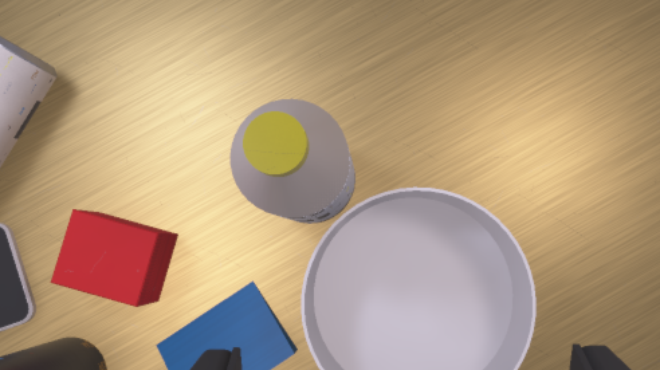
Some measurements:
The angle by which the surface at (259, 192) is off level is 62°.
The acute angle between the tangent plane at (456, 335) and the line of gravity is 90°.
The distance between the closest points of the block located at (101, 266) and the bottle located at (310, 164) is 71 mm.
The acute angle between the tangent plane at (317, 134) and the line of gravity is 28°.
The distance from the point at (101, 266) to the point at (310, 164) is 191 mm.
